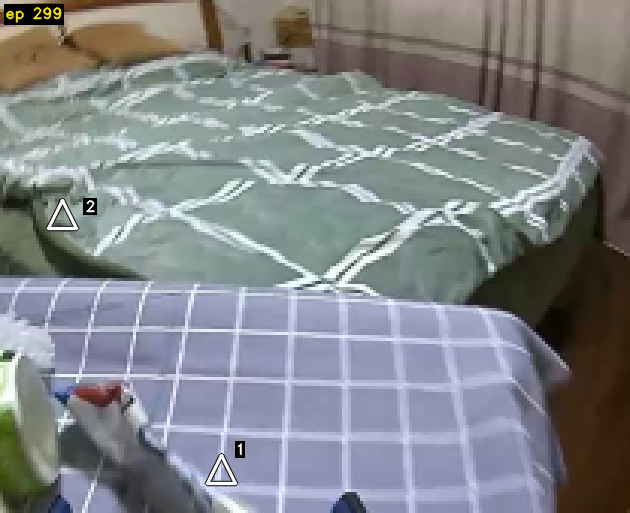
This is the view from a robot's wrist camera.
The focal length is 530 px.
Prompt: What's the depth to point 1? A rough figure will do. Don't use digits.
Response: two hundred one millimetres

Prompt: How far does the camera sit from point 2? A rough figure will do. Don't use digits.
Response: eight hundred eighty-two millimetres

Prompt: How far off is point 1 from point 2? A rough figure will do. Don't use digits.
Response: eight hundred eighteen millimetres

